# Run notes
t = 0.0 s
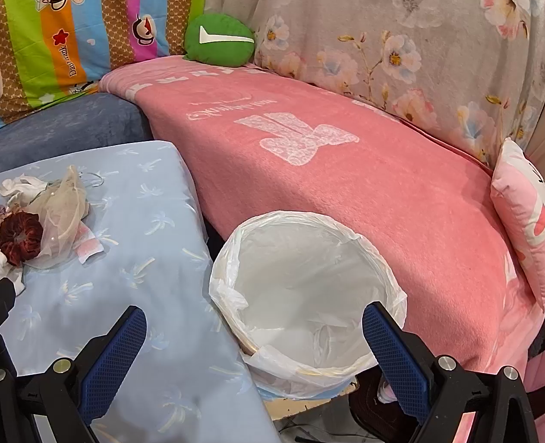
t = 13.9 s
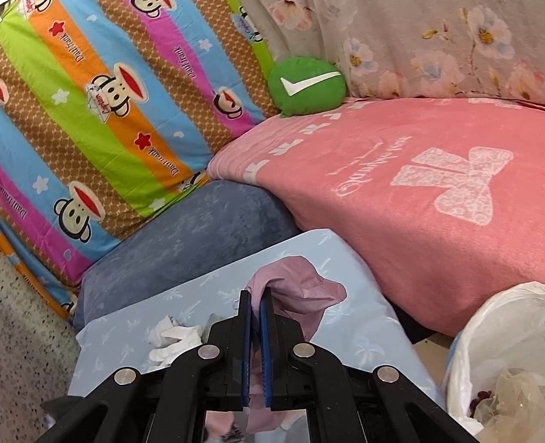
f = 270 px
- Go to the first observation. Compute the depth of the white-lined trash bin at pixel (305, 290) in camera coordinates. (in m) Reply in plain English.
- About 0.499 m from the camera.
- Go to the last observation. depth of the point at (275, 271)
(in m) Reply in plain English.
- 0.126 m, roughly.
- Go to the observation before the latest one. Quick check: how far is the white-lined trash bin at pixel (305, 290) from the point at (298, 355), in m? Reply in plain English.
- Best guess: 0.135 m.
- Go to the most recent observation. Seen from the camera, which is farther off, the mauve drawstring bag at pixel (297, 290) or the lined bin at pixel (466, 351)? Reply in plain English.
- The more distant is the lined bin.
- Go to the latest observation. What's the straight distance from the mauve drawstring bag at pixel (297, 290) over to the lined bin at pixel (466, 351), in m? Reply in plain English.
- 0.239 m or so.
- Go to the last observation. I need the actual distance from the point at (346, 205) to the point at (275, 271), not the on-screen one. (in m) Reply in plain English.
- About 0.414 m.
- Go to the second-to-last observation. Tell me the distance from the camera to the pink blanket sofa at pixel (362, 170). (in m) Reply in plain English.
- The depth is 0.521 m.
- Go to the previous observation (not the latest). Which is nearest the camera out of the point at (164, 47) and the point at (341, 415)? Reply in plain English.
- Going with the point at (341, 415).
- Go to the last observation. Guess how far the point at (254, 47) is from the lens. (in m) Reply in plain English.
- The point at (254, 47) sits about 1.048 m away.
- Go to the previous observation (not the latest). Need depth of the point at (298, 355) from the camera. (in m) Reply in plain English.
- The depth is 0.480 m.
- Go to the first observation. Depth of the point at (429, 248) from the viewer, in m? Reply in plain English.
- 0.377 m, roughly.
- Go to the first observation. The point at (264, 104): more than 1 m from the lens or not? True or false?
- false
